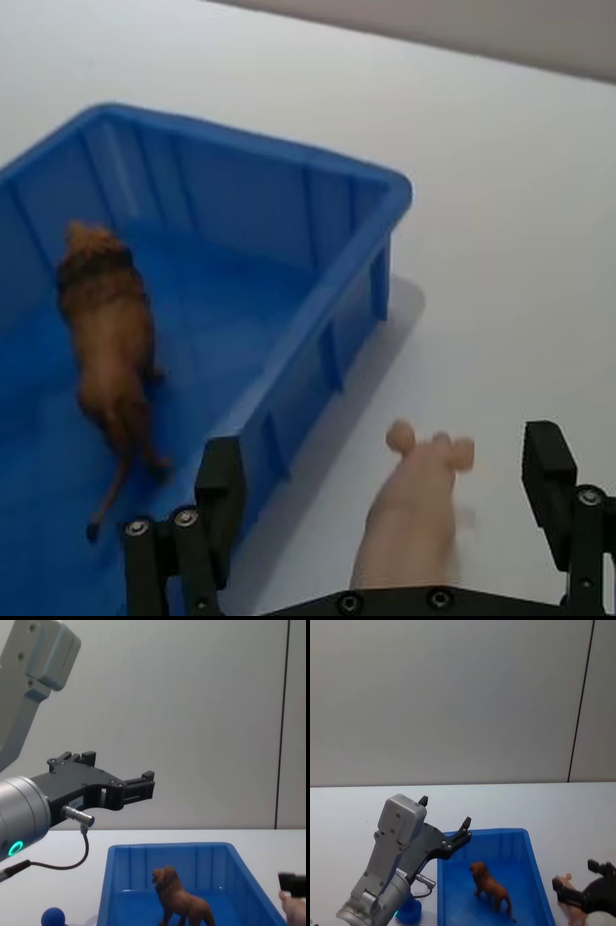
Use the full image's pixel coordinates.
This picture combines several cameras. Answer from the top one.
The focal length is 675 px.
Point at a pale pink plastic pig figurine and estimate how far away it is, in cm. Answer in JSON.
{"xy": [410, 515], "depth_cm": 20.7}
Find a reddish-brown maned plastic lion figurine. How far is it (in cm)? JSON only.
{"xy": [111, 328], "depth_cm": 26.0}
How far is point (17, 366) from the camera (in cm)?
31.0
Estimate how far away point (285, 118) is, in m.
0.467
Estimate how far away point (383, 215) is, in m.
0.276
